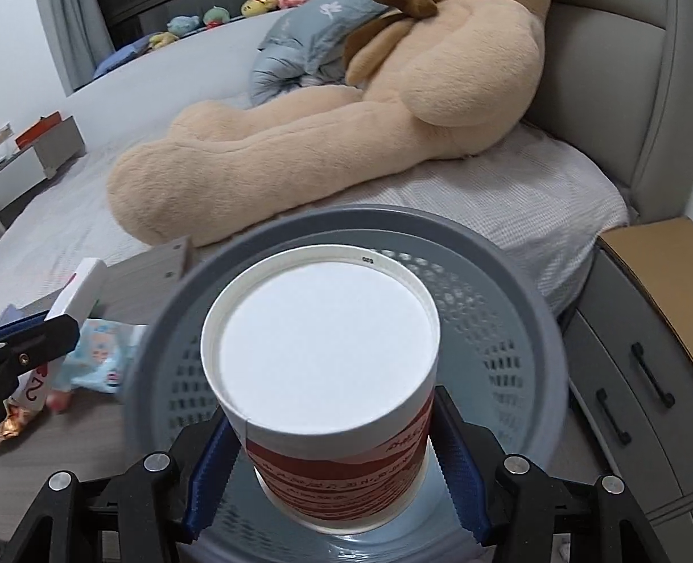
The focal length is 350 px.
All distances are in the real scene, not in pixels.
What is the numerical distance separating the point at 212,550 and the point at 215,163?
464 mm

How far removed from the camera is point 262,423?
60 millimetres

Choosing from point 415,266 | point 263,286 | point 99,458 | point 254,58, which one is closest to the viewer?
point 263,286

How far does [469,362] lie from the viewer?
0.267 meters

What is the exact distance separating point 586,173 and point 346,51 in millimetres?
548

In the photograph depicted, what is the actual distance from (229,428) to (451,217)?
463mm

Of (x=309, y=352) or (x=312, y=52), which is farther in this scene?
(x=312, y=52)

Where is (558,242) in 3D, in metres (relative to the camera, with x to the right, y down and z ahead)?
(0.334, -0.069, 0.478)

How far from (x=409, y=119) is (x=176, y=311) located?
0.454 metres

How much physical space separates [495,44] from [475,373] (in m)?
0.442

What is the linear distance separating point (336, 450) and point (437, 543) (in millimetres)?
89

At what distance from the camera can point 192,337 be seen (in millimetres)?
245

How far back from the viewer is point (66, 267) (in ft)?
1.867

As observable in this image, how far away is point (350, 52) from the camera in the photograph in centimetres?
63.5

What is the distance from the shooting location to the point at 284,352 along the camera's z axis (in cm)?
7.2

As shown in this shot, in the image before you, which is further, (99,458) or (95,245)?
(95,245)

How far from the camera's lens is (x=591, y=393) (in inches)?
22.12

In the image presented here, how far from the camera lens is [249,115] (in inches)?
26.71

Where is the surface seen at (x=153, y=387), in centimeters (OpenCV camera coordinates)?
(-12.5, 6.6, 19.4)

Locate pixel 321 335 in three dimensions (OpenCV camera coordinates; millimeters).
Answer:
(-5, 12, 75)

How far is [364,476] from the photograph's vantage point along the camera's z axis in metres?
0.073

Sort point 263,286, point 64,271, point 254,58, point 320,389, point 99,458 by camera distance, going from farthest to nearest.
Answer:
point 254,58 → point 64,271 → point 99,458 → point 263,286 → point 320,389

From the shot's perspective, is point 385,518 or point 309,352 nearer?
point 309,352
